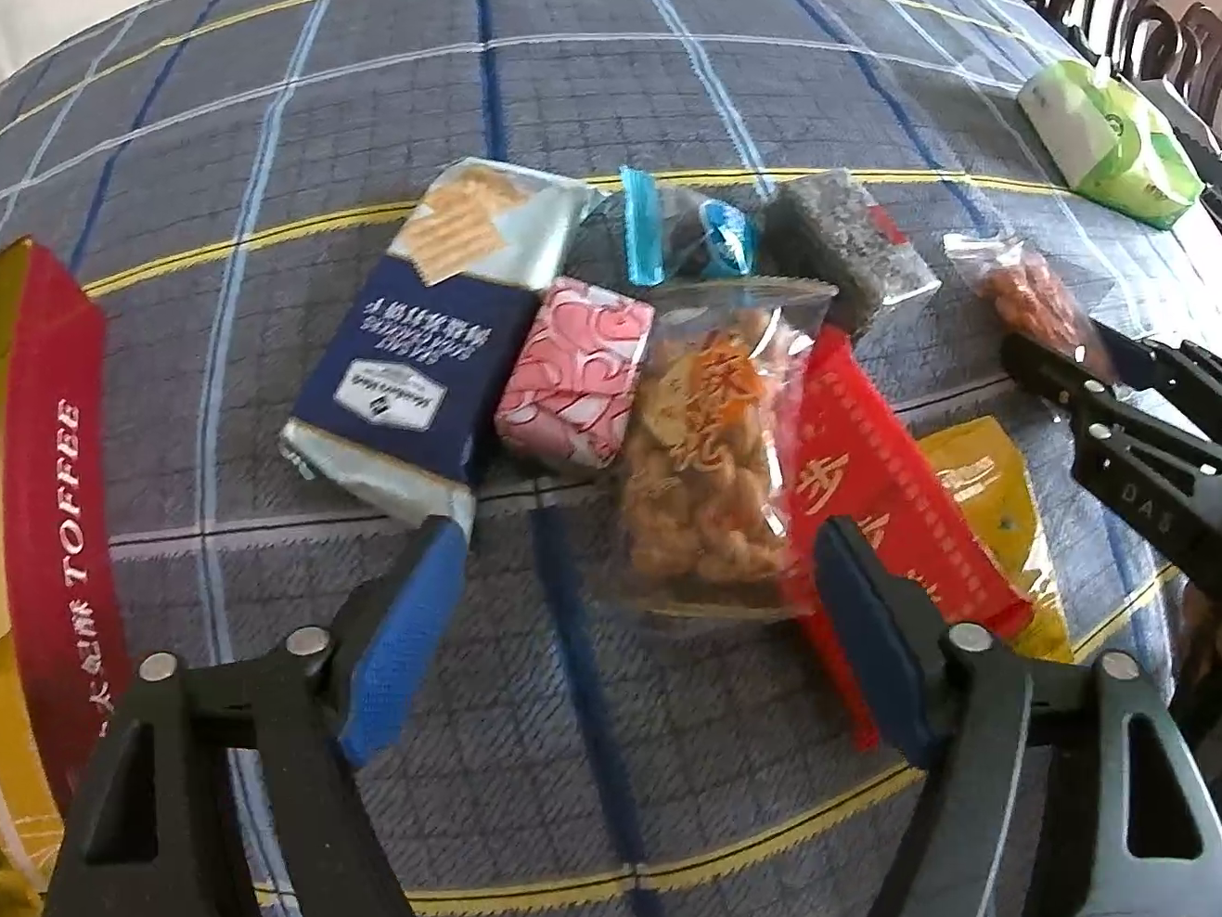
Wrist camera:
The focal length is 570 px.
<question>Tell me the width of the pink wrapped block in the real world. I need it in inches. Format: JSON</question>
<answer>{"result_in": 1.2}</answer>
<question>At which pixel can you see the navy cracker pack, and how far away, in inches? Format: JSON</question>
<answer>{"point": [432, 337], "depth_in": 5.8}</answer>
